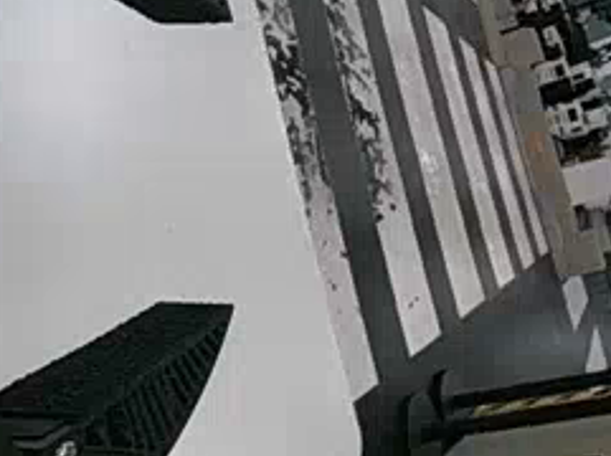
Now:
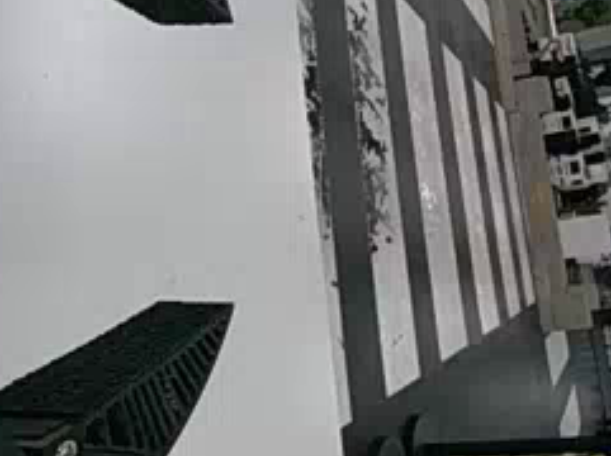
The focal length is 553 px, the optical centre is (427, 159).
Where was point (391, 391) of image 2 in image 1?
[414, 351]
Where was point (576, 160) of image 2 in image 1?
[573, 108]
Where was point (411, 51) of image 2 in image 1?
[392, 18]
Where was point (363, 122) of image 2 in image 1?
[352, 95]
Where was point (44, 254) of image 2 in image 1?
[31, 234]
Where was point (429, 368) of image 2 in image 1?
[449, 325]
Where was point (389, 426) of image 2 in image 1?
[416, 384]
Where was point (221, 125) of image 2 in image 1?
[188, 102]
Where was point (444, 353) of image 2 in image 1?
[462, 310]
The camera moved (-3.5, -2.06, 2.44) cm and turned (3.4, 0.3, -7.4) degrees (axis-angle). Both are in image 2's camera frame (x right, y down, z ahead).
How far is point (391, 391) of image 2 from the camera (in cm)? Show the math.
Same point in image 1: (414, 351)
Lens distortion: small
Corrected for the turn = (414, 351) rotated by (-3.4, -0.3, 7.4) degrees = (383, 385)
Shift in x = 383 - 391 = -8 px, too small to triangulate
Depth ≈ 239.1 cm
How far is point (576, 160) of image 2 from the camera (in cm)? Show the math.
Same point in image 1: (573, 108)
Lens distortion: small
Corrected for the turn = (573, 108) rotated by (-3.4, -0.3, 7.4) degrees = (573, 160)
Shift in x = 573 - 576 = -3 px, too small to triangulate
Depth ≈ 911.1 cm
